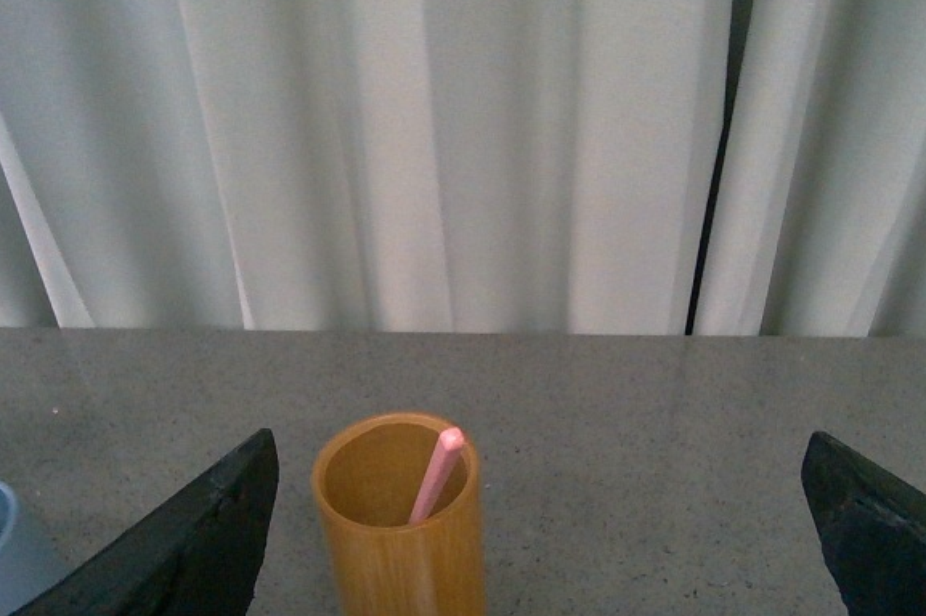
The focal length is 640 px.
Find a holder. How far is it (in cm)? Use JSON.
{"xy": [403, 570], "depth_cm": 28.0}
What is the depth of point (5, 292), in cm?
66.2
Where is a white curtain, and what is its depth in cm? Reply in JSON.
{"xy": [445, 122], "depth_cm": 53.4}
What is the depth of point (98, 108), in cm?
55.5
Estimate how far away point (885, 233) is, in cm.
57.2
